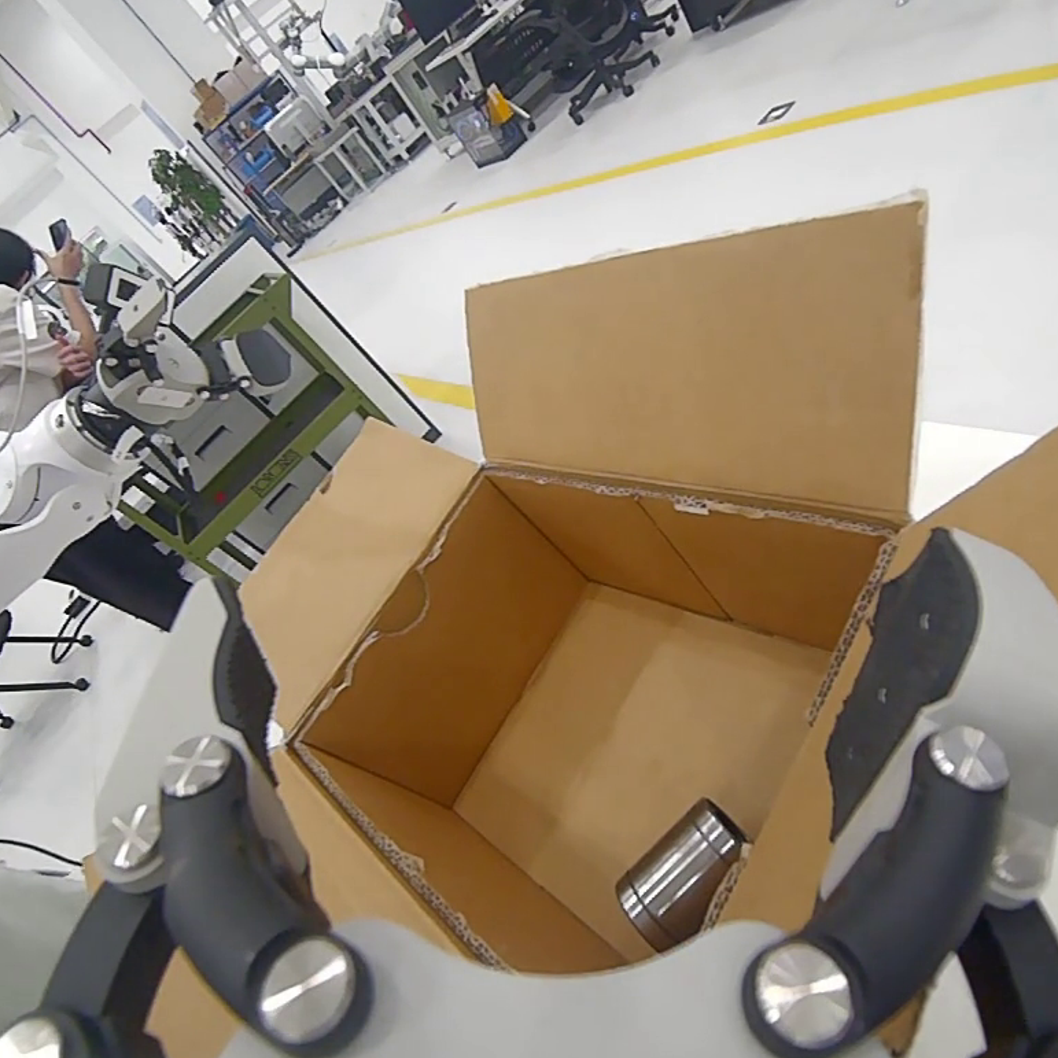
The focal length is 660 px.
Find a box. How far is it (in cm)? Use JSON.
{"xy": [609, 615], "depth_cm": 53.7}
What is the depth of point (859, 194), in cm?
194.8
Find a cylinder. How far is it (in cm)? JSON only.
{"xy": [682, 889], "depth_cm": 33.6}
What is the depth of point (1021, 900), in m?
0.074
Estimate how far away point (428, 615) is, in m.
0.465
